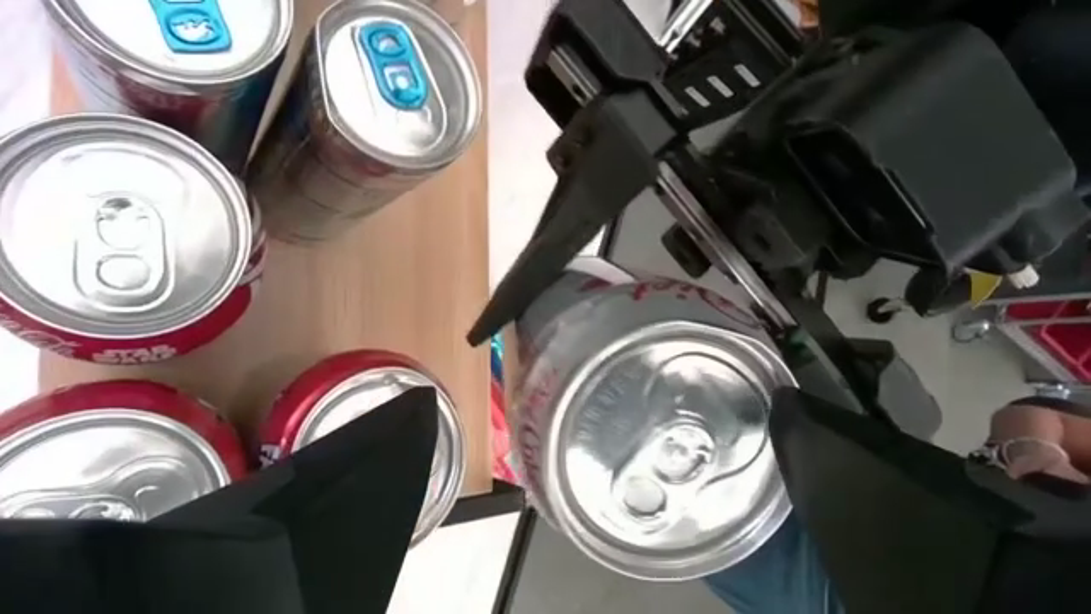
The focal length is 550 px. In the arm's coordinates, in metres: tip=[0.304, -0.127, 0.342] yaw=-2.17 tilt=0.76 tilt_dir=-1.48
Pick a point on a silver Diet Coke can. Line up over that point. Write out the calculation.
Silver Diet Coke can: at (657, 372)
Where the gripper would land: (601, 408)
Gap right in the image ~ 0.010 m
Gap up in the image ~ 0.007 m
Image right, in the arm's axes = (cos(yaw), sin(yaw)) = (cos(-2.17), sin(-2.17)) = (-0.564, -0.826)
Image up, in the arm's axes = (-sin(yaw), cos(yaw)) = (0.826, -0.564)
Move = gap right * image right + gap up * image up = 0.010 * (-0.564, -0.826) + 0.007 * (0.826, -0.564) = (0.000, -0.012) m
New position = tip + move = (0.304, -0.127) + (0.000, -0.012) = (0.304, -0.139) m
Length of the move = sqrt(0.000**2 + (-0.012)**2) = 0.012 m
Lined up already (within 0.02 m)? 0.012 < 0.02, so yes
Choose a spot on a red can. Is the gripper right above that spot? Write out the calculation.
Red can: at (120, 449)
Where the gripper would land: (601, 408)
Gap right in the image ~ -0.078 m
Gap up in the image ~ -0.011 m
Image right, in the arm's axes = (cos(yaw), sin(yaw)) = (cos(-2.17), sin(-2.17)) = (-0.564, -0.826)
Image up, in the arm's axes = (-sin(yaw), cos(yaw)) = (0.826, -0.564)
Move = gap right * image right + gap up * image up = -0.078 * (-0.564, -0.826) + (-0.011) * (0.826, -0.564) = (0.035, 0.071) m
New position = tip + move = (0.304, -0.127) + (0.035, 0.071) = (0.339, -0.056) m
Length of the move = sqrt(0.035**2 + 0.071**2) = 0.079 m
Lined up (within 0.02 m)? 0.079 >= 0.02, so no
